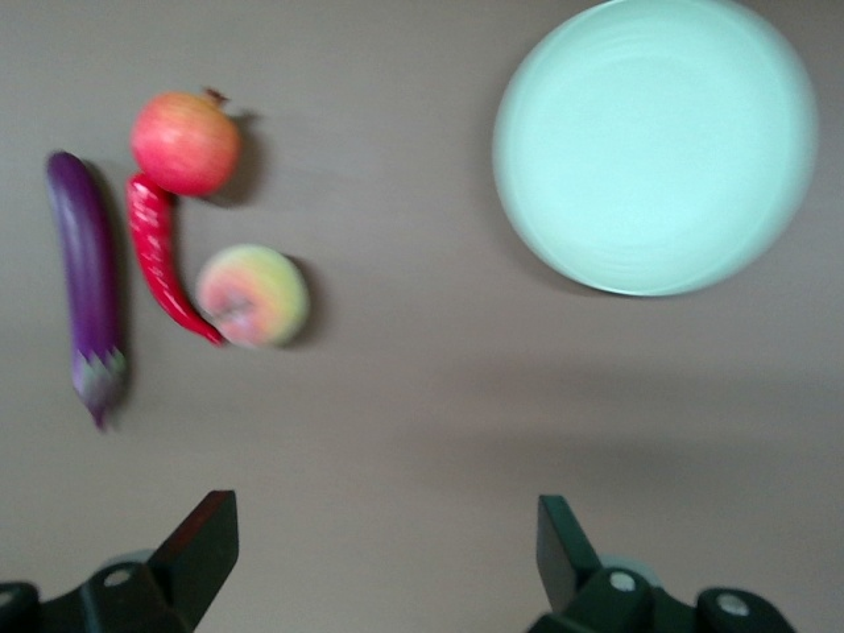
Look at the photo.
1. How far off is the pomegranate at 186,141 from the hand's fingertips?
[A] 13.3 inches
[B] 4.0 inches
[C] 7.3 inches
A
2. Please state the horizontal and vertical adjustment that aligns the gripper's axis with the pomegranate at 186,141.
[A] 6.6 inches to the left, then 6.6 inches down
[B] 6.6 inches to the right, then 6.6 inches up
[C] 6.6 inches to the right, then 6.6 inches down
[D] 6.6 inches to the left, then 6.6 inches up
D
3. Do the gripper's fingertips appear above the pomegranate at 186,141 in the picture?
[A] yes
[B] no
B
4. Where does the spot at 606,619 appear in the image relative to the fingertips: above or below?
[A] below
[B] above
A
